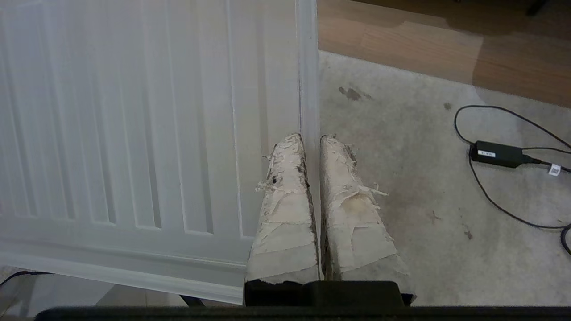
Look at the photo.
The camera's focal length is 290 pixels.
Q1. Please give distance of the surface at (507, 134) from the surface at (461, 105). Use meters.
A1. Around 0.14 m

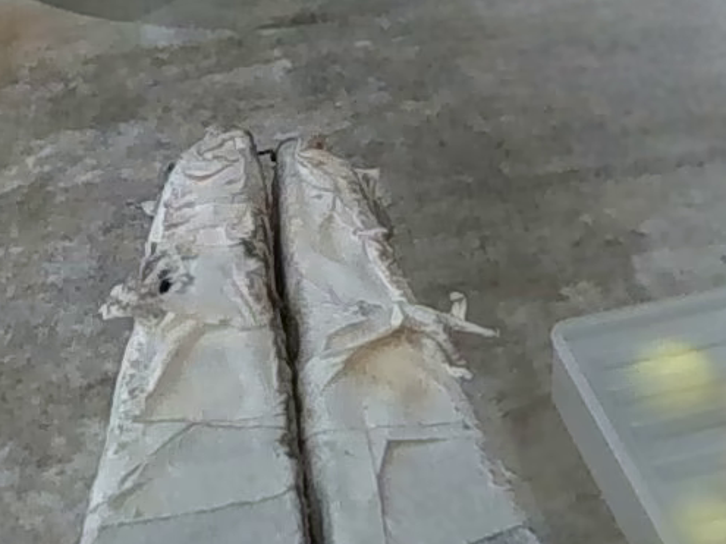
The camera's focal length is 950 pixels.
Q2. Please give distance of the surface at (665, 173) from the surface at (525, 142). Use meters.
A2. Around 0.14 m

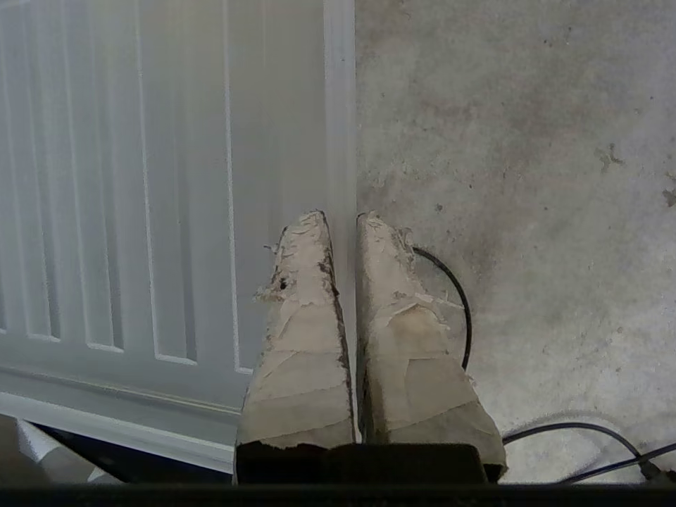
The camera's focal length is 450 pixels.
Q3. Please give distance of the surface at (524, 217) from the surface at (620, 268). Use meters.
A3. Around 0.13 m

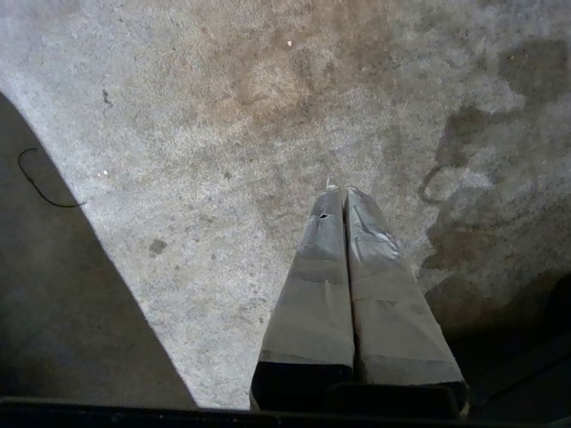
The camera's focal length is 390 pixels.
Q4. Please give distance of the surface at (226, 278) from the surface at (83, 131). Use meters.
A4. Around 0.25 m

